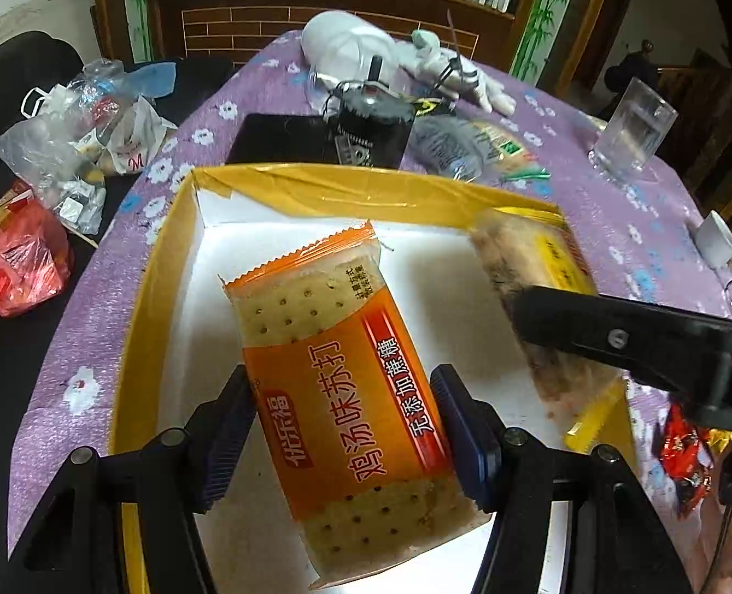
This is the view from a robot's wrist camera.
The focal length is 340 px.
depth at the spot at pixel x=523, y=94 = 411 mm.
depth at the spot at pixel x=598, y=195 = 318 mm.
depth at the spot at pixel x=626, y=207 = 327 mm.
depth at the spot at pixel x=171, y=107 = 683 mm.
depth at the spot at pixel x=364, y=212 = 193 mm.
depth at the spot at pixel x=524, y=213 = 184 mm.
